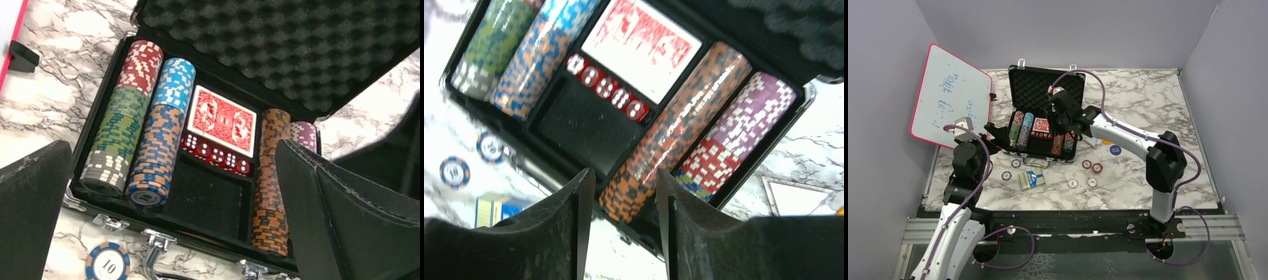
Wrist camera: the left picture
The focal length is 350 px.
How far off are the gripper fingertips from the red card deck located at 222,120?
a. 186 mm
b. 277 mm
b. 277 mm
